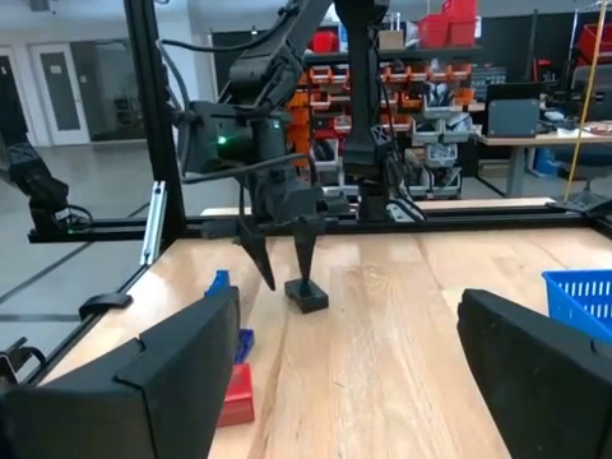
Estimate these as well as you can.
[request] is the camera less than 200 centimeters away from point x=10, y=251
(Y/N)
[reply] N
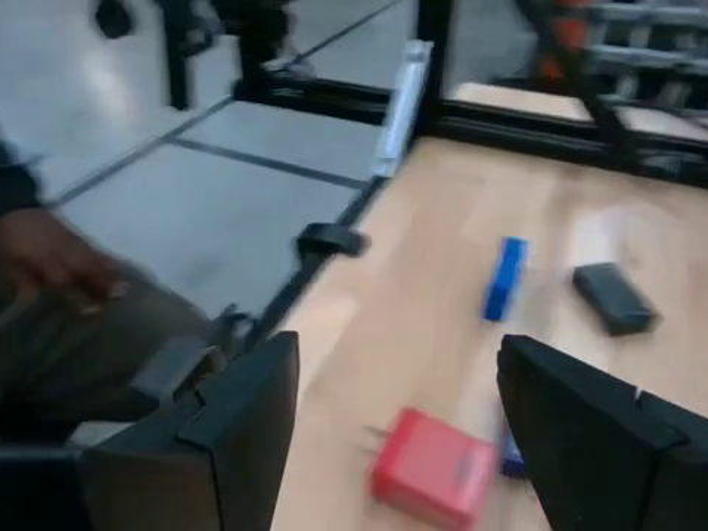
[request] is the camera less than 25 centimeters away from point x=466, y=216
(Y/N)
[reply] N
